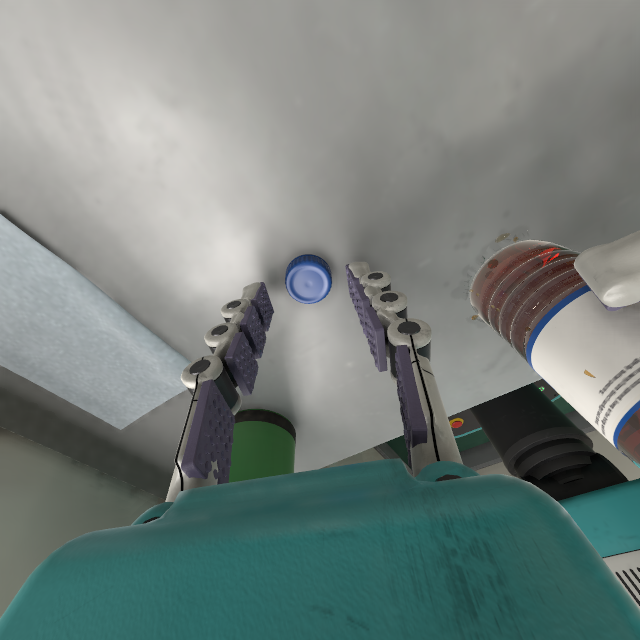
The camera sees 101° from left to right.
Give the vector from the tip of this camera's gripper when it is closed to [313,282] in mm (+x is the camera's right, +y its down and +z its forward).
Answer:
(3, -14, 19)

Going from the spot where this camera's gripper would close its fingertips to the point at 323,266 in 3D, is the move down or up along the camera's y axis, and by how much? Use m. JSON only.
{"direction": "up", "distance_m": 0.024}

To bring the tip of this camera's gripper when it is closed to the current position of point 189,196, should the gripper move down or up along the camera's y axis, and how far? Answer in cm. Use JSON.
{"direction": "up", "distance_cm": 6.1}

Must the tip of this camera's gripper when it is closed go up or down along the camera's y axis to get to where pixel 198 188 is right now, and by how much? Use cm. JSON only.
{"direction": "up", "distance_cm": 6.5}

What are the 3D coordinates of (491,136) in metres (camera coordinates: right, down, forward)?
(0.093, -0.099, 0.141)

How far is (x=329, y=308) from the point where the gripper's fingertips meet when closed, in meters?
0.05

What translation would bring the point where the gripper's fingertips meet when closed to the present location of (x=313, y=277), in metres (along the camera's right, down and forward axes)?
(0.003, -0.017, 0.017)

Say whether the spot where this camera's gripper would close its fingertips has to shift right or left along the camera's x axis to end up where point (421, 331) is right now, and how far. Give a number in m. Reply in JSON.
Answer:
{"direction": "right", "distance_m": 0.042}

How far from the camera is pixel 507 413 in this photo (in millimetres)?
567

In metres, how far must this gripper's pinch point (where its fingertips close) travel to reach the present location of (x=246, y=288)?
0.04

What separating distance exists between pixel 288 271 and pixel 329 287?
0.03m

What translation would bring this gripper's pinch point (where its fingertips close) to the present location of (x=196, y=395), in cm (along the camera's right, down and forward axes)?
(-3.4, 3.5, -6.3)

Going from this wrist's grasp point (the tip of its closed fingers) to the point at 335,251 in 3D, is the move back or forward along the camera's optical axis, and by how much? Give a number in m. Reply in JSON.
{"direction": "forward", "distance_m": 0.021}

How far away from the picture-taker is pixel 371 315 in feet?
0.35

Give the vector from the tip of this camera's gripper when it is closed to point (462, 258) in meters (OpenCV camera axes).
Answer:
(0.103, -0.032, 0.028)

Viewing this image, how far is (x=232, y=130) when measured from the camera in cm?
13.5

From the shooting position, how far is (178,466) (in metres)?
0.07

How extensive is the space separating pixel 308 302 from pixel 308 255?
0.03m

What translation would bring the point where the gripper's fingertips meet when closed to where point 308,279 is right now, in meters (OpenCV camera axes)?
(-0.001, -0.016, 0.018)

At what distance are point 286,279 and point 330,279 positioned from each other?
2.8 cm
